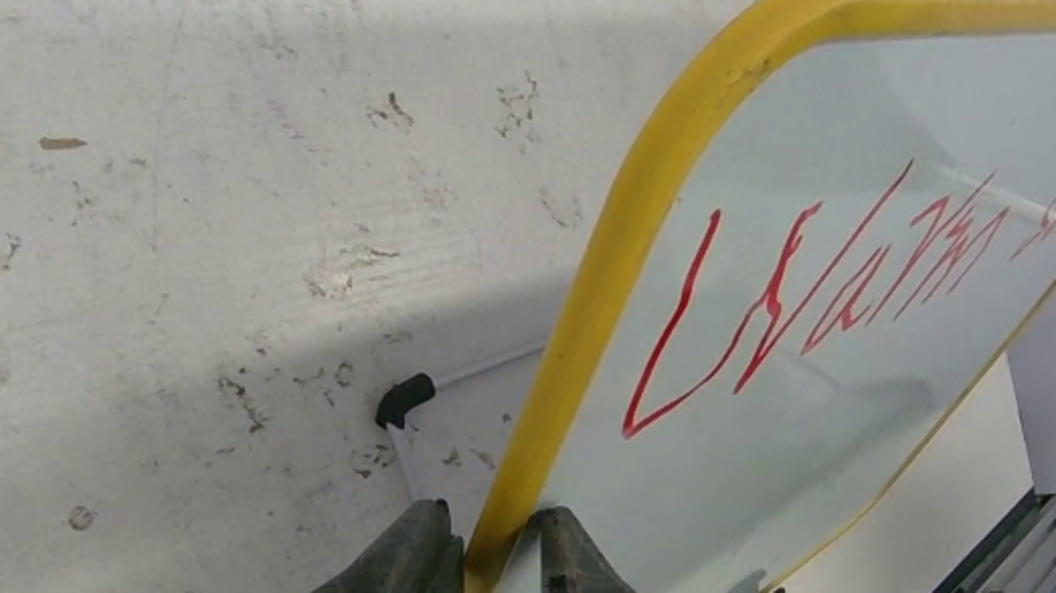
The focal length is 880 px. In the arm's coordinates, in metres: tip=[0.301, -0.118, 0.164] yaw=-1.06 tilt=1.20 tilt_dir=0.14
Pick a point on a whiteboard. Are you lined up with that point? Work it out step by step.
Whiteboard: pixel (913, 126)
Going straight down, the gripper lands at: (495, 522)
Gap right in the image ~ 0.040 m
Gap up in the image ~ 0.065 m
Image right, in the arm's axes = (cos(yaw), sin(yaw)) = (cos(-1.06), sin(-1.06)) = (0.489, -0.872)
Image up, in the arm's axes = (-sin(yaw), cos(yaw)) = (0.872, 0.489)
Move = gap right * image right + gap up * image up = 0.040 * (0.489, -0.872) + 0.065 * (0.872, 0.489) = (0.076, -0.003) m
Target = tip + move = (0.301, -0.118) + (0.076, -0.003) = (0.377, -0.121) m
Distance to move = sqrt(0.076**2 + (-0.003)**2) = 0.076 m
Lined up (within 0.02 m)? 0.076 >= 0.02, so no
